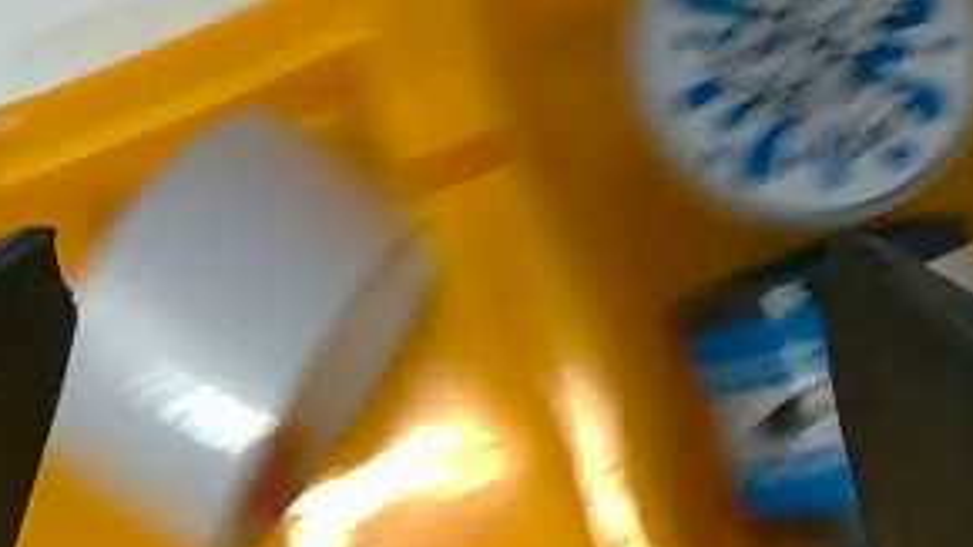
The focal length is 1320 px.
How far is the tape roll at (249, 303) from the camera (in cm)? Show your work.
Physical span ≈ 7.8 cm
Opposite edges: (114, 496), (344, 161)
Apparent span = √((344 − 114)² + (496 − 161)²) = 406 px
Distance = focal length × physical span / apparent span = 1320 × 7.8 / 406 = 25.4 cm
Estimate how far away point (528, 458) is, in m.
0.237
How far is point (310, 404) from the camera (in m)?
0.258
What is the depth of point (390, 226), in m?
0.258
